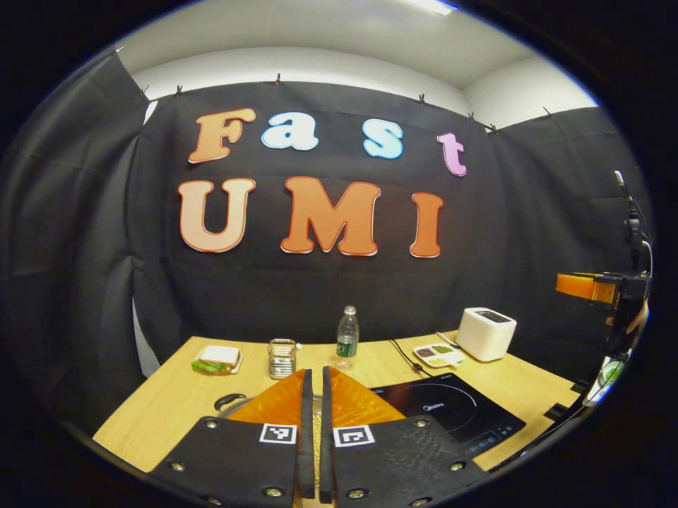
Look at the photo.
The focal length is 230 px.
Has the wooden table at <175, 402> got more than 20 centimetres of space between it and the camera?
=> yes
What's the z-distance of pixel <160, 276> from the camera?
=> Maybe 0.713 metres.
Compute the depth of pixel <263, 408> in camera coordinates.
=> About 0.082 metres from the camera.
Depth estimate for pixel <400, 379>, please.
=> Depth: 0.542 metres.
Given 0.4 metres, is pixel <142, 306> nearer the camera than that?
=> no
